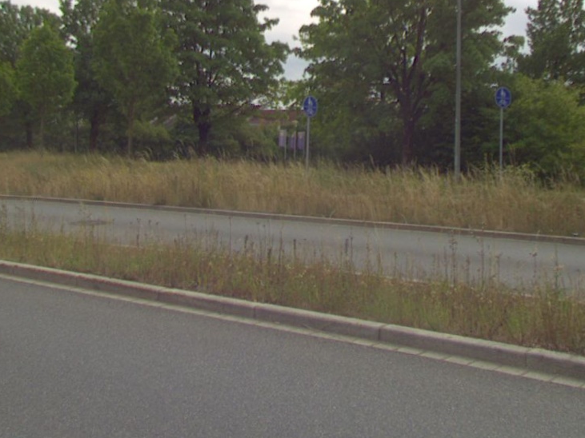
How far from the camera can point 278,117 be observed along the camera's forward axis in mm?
38773

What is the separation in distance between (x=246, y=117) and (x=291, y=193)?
997 inches

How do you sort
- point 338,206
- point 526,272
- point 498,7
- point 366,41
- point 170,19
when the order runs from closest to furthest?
point 526,272, point 338,206, point 498,7, point 366,41, point 170,19

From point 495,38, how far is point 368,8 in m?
4.59

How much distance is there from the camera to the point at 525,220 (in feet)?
41.7

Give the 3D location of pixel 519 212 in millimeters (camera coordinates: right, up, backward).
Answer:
(3503, 120, -12641)

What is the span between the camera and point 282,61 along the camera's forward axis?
40.5 m

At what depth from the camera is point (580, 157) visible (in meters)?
24.8

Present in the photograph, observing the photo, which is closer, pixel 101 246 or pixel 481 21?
pixel 101 246

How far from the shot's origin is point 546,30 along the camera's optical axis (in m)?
41.5

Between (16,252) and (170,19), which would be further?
(170,19)

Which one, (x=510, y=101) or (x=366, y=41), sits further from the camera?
(x=366, y=41)

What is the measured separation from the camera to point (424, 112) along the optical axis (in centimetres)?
2833

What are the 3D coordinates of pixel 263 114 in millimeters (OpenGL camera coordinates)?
(-1434, 5079, -39603)

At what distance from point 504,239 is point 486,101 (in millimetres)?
16526

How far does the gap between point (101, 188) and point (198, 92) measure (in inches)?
704

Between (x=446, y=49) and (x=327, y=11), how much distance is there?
14.0 feet

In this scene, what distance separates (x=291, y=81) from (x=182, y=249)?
82.5 feet

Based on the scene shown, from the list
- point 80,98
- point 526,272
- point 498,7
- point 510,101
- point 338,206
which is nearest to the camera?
point 526,272

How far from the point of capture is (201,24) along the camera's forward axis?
39.5 m

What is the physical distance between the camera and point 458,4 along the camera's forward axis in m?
24.9

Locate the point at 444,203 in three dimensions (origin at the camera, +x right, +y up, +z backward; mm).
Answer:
(2642, 278, -14134)

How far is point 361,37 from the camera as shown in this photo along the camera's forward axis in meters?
27.2
